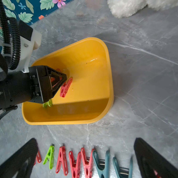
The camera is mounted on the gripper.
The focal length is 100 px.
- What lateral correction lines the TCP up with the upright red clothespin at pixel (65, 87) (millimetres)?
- 44 mm to the left.
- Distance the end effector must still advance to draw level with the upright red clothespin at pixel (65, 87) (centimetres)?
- 16.2 cm.
